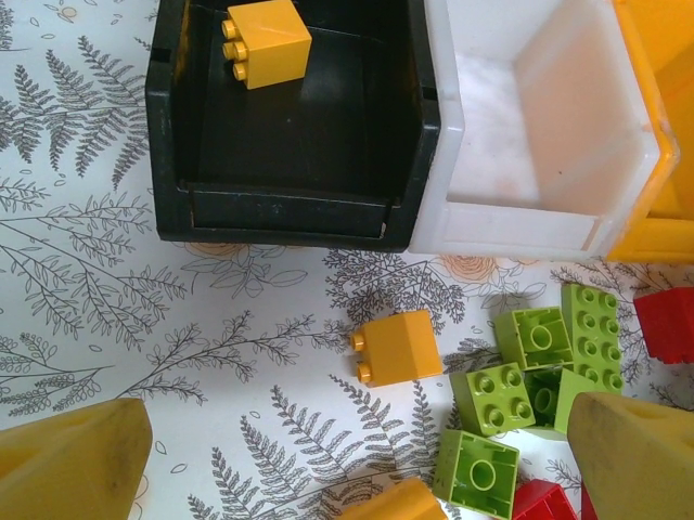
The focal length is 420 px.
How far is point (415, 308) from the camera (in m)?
0.24
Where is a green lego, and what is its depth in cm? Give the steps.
Location: (492, 400)
Opposite edges: (458, 408), (526, 390)
Span in pixels = √((526 - 458)² + (408 - 390)²) = 70 px
Physical span ≈ 3.6 cm
Depth = focal length × physical span / span in pixels = 420 × 3.6 / 70 = 21.6 cm
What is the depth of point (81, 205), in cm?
21.4
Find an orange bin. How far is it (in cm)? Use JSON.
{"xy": [656, 26], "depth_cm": 29.2}
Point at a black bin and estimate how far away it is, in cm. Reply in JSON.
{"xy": [317, 159], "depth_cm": 25.1}
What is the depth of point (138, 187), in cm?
22.4
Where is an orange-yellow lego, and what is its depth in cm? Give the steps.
Location: (396, 346)
Opposite edges: (362, 356), (435, 340)
Span in pixels = √((435 - 362)² + (356 - 340)²) = 75 px
Physical span ≈ 3.7 cm
Depth = focal length × physical span / span in pixels = 420 × 3.7 / 75 = 20.7 cm
